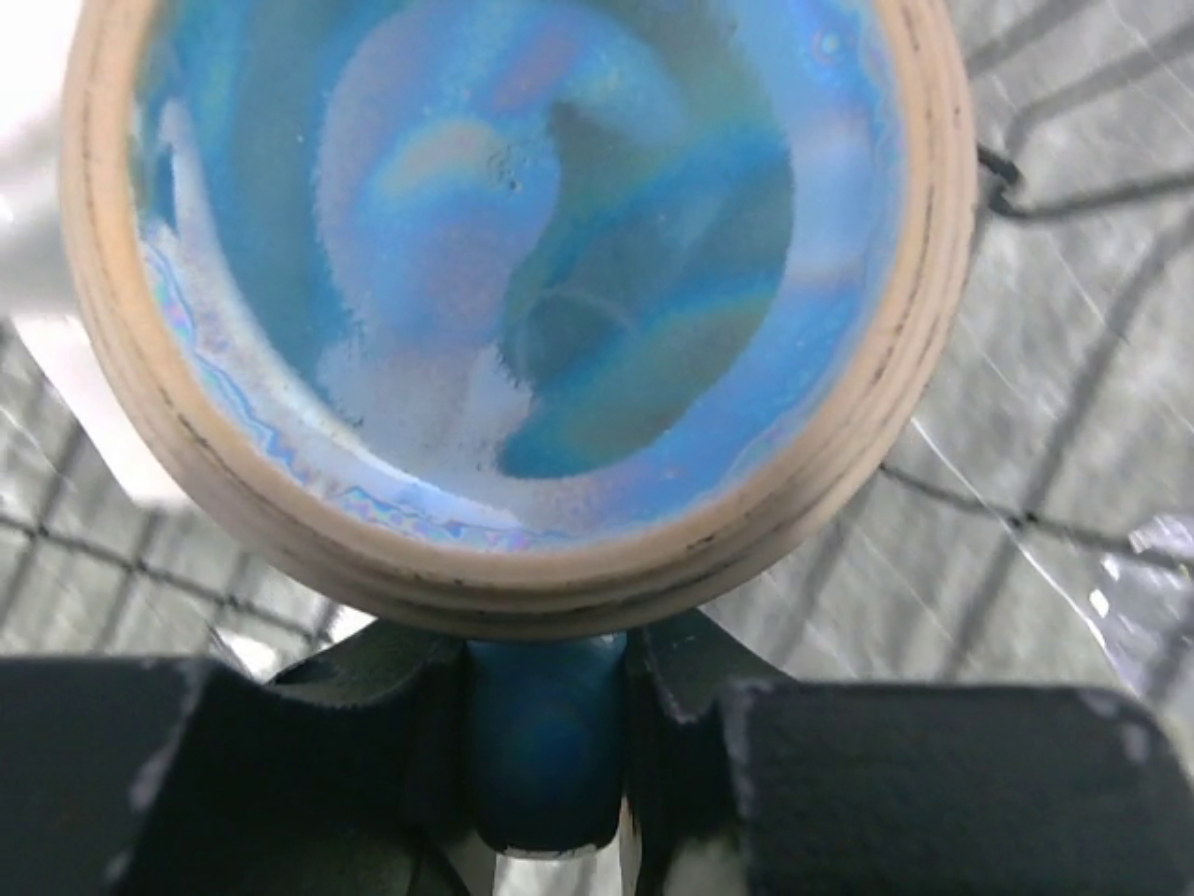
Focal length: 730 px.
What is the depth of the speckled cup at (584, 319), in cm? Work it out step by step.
True size ≈ 8.1 cm
Edges: (86, 319), (950, 319)
Size in pixels = 950 - 86 = 864 px
Depth = focal length · true size / size in pixels = 730 · 8.1 / 864 = 6.8 cm
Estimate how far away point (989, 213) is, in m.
0.244
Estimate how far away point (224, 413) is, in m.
0.067
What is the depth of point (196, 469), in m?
0.068
